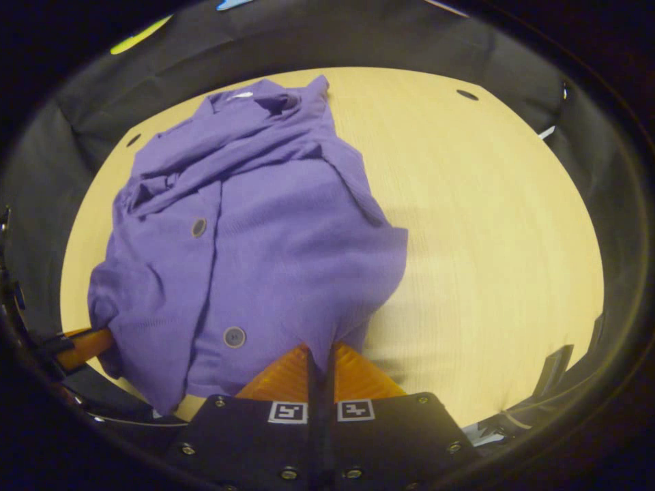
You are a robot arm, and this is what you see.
> The point at [295, 357] and the point at [482, 321]: how much farther off is the second one? Use a full sentence.
Compared with the point at [295, 357], the point at [482, 321] is farther from the lens by 3.2 centimeters.
> Please compare the point at [238, 161] and the point at [390, 341] and say which is nearer to the camera. Use a full sentence.
From the camera's viewpoint, the closer of the point at [238, 161] and the point at [390, 341] is the point at [390, 341].
> Kindly provide the distance between the point at [373, 309] and the point at [238, 161]. Use a full sentence.
Measured point to point, the point at [373, 309] and the point at [238, 161] are 21.0 centimeters apart.
> What's the camera depth reading for the point at [357, 194]? Use a full sentence.
The point at [357, 194] lies at roughly 18.7 centimeters from the camera.
